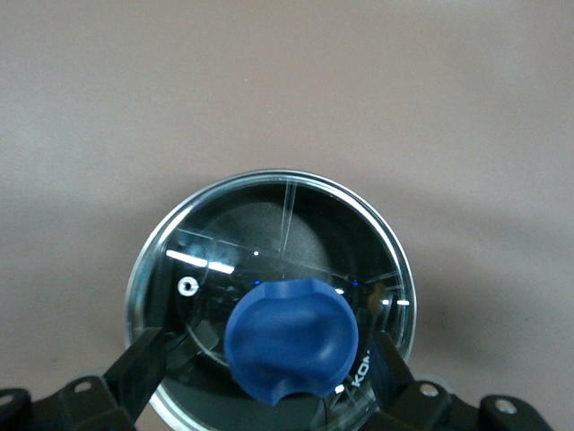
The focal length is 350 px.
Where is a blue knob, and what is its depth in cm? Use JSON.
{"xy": [291, 334], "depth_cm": 16.2}
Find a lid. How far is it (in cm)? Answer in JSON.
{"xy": [257, 228], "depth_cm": 28.3}
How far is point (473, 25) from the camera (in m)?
0.321
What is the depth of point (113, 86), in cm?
27.7
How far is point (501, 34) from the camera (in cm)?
32.5
